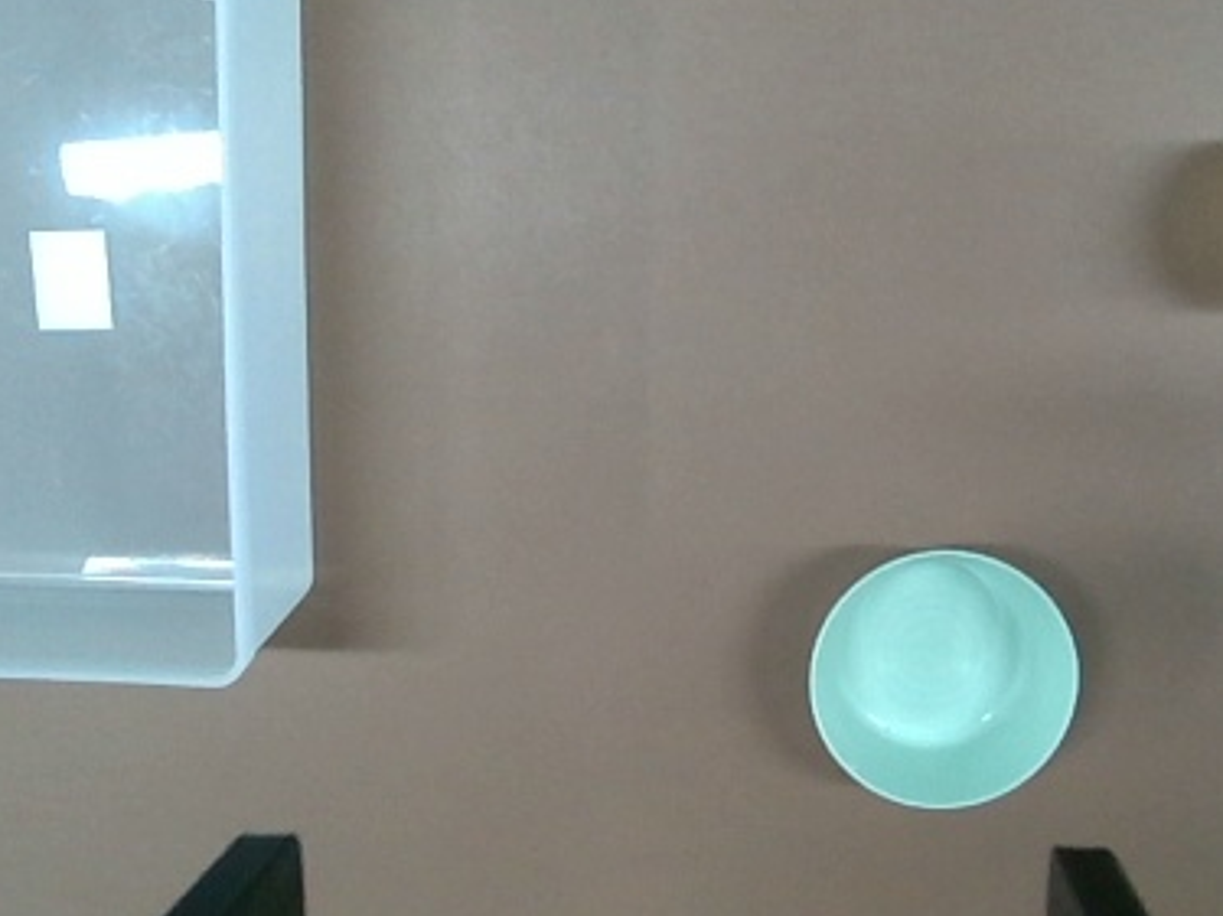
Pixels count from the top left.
Please report the distance between the lens and the white label. No need to be exact. Tell me briefly. Answer: Depth: 58 centimetres.
How wide is the pale mint-green bowl from the gripper's point of view? No need to be exact. Tell me briefly. Answer: roughly 12 centimetres
depth of the pale mint-green bowl
No need to be exact. Tell me briefly. Answer: About 60 centimetres.
